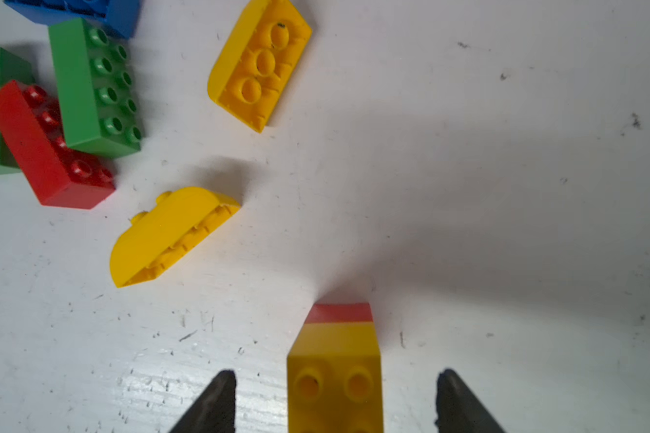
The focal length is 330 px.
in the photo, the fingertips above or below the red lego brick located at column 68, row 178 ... below
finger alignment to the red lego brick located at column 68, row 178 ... left by 5 inches / up by 1 inch
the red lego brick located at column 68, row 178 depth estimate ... 7 inches
